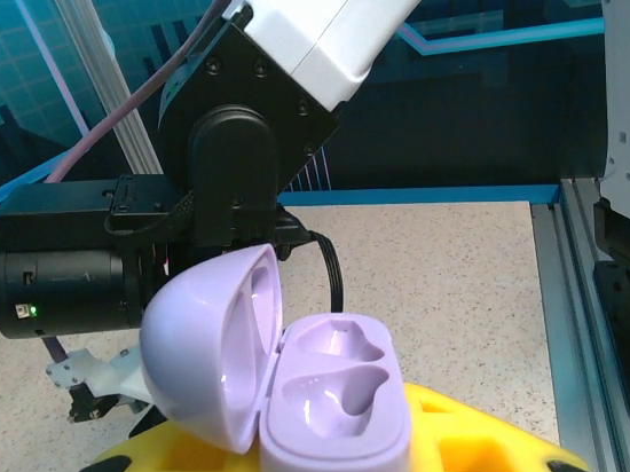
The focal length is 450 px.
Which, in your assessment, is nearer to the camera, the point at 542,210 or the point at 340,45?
the point at 340,45

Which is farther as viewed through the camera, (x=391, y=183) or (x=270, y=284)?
(x=391, y=183)

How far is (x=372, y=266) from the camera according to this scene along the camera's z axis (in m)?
0.565

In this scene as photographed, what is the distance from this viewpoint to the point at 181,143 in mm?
174

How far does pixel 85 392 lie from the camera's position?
0.265 m

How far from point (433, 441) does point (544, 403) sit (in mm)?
357

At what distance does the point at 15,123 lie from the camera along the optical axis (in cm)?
66.6

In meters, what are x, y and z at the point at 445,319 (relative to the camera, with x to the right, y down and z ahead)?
(0.136, 0.087, 0.461)

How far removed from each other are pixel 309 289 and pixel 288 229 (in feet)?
1.108

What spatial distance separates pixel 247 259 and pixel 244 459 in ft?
0.097

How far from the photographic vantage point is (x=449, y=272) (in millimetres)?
522

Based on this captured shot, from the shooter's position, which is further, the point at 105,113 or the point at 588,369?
the point at 105,113

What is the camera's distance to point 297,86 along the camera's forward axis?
0.174 m

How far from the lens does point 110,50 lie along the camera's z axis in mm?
769

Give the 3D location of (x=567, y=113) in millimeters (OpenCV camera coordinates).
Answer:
(346, -167, 597)

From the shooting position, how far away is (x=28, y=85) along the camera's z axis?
2.244 feet

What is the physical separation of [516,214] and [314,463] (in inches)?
24.06

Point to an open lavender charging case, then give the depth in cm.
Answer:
(333, 413), 6.3 cm
